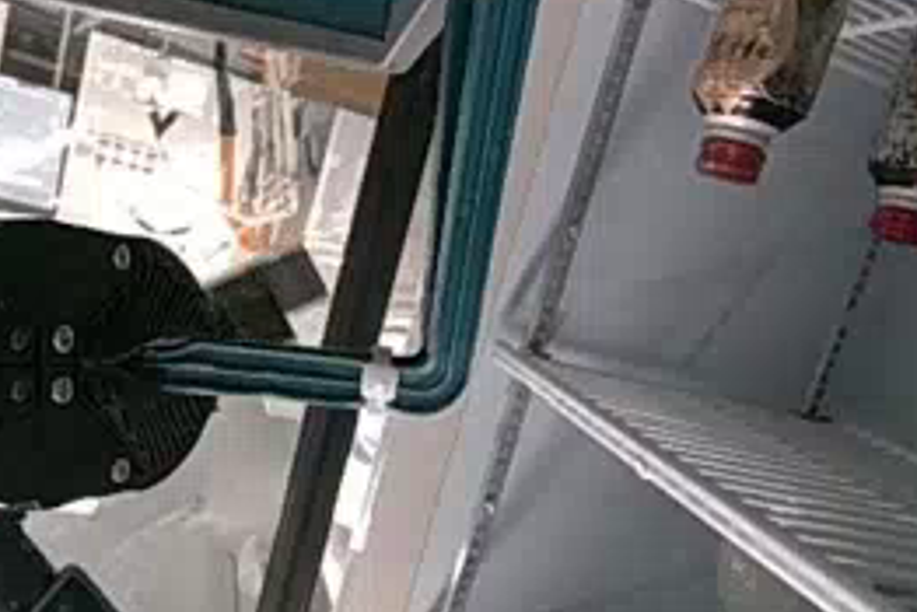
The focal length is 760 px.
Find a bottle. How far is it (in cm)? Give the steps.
Pixel: (778, 22)
Endpoints: (711, 39), (821, 75)
Size in pixels = sqrt((821 - 711)**2 + (75 - 39)**2) = 116 px
Physical size ~ 6.2 cm
Depth = focal length * physical size / size in pixels = 760 * 6.2 / 116 = 40.6 cm
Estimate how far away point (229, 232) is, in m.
0.625
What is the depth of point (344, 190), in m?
0.628
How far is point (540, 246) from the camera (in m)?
0.588
